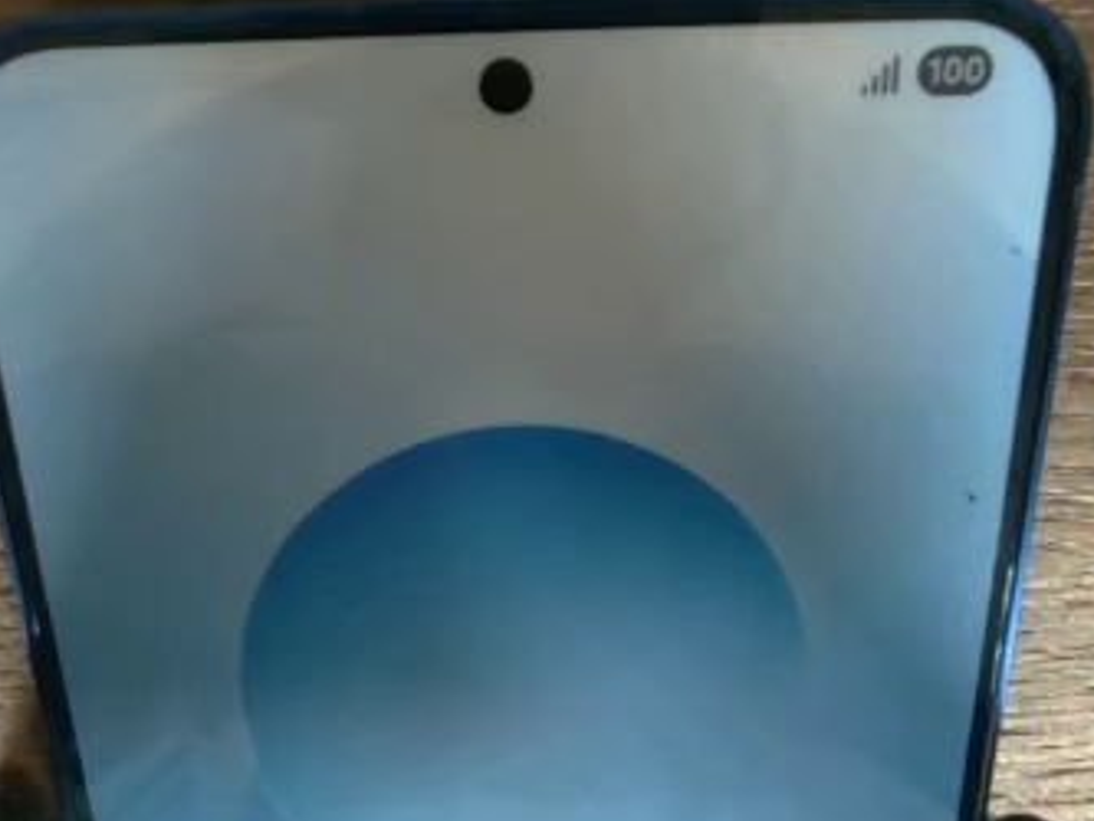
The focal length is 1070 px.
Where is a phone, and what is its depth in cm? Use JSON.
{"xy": [510, 307], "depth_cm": 7.2}
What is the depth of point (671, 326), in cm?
7.2
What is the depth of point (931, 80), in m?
0.07
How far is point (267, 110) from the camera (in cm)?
6.7
